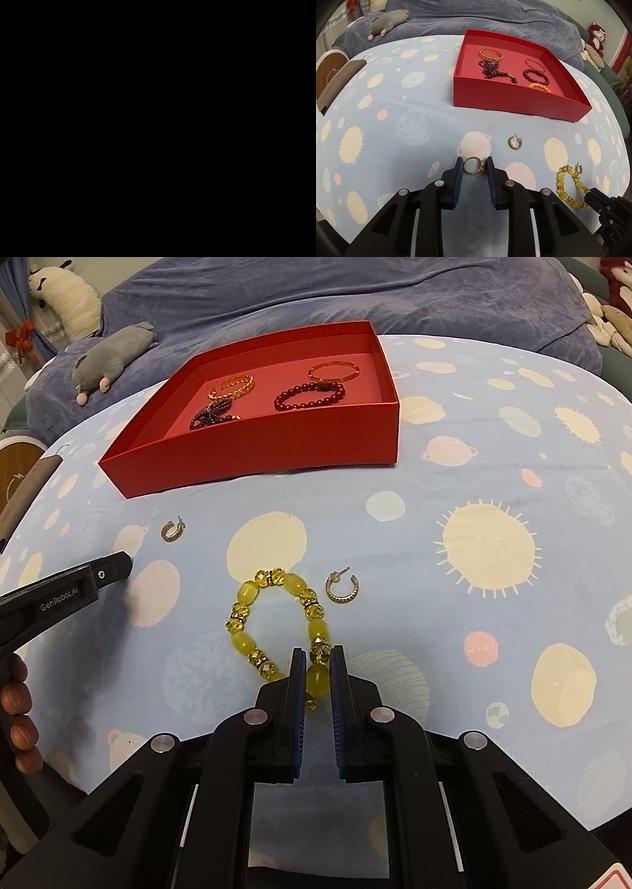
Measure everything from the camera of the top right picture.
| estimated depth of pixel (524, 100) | 14 centimetres. |
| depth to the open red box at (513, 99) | 14 centimetres. |
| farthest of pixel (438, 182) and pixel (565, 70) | Pixel (565, 70). |
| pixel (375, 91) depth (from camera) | 16 centimetres. |
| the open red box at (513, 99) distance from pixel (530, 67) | 18 centimetres. |
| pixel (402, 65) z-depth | 21 centimetres. |
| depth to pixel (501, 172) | 9 centimetres. |
